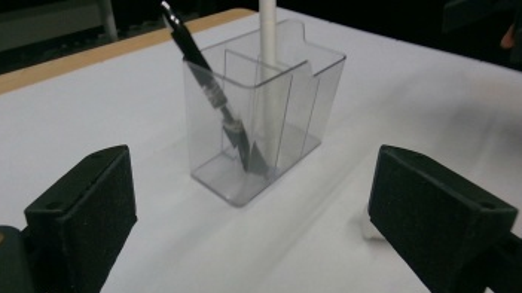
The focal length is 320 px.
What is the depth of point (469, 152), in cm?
31.6
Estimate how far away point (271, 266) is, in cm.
21.5
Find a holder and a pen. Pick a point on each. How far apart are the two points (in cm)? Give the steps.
Holder: pixel (280, 92), depth ≈ 20.7 cm
Pen: pixel (253, 162), depth ≈ 22.9 cm
Gap in the image plane ≈ 4.6 cm
Depth gap = 22.9 - 20.7 = 2.2 cm
Total distance = √(gap in the image plane² + depth gap²) = √(4.6² + 2.2²) = 5.1 cm
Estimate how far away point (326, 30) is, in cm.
57.0
